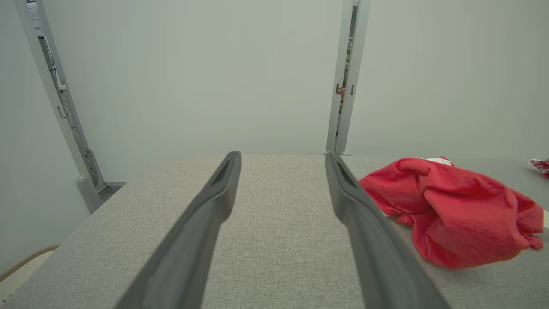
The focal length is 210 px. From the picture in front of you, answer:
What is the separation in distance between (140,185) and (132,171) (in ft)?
1.89

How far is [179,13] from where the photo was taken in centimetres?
63.3

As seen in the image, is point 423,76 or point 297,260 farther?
point 423,76

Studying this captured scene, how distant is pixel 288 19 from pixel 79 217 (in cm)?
90.2

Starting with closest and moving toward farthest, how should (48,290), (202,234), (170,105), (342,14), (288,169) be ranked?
1. (202,234)
2. (48,290)
3. (288,169)
4. (342,14)
5. (170,105)

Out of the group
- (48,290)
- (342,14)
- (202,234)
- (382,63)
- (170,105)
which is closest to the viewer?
(202,234)

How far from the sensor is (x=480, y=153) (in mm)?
836

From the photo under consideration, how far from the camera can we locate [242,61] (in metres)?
0.69

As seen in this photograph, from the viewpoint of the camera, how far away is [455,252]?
0.22 metres

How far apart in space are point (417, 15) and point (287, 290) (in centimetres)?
82.2

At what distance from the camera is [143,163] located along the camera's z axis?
0.86 metres

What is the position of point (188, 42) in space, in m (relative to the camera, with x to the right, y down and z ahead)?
(-0.279, -0.345, 0.668)

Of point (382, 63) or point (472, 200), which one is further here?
point (382, 63)

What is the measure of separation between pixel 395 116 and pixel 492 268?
62.3 centimetres

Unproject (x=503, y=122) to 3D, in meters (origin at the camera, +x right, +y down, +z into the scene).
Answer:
(0.895, -0.105, 0.779)

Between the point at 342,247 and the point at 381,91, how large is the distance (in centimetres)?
64.0

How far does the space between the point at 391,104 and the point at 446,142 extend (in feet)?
0.98

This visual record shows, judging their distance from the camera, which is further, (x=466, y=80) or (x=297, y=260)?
(x=466, y=80)

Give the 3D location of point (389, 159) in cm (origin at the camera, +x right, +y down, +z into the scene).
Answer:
(27.7, 2.6, 50.6)

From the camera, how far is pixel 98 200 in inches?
27.21

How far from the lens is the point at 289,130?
0.80m

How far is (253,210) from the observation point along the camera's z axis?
0.33m

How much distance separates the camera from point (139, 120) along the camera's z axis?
0.78m
